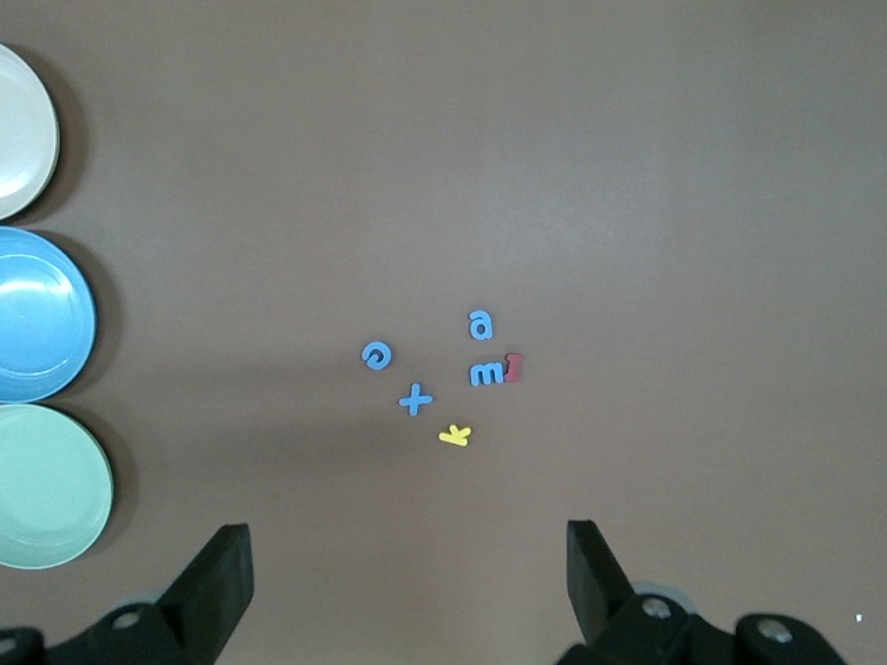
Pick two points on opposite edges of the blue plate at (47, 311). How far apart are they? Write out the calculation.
Actual size ≈ 17.2 cm
Edge pixels: (47, 241), (47, 395)
Apparent size = 395 − 241 = 154 px
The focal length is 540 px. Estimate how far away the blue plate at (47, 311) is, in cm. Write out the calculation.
Depth = focal length × actual size ÷ apparent size = 540 × 17.2 ÷ 154 = 60.3 cm
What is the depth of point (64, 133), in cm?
59.4
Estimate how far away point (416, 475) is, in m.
0.625
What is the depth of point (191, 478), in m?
0.631
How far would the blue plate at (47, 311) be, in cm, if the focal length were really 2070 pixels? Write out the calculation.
Depth = focal length × actual size ÷ apparent size = 2070 × 17.2 ÷ 154 = 231.2 cm
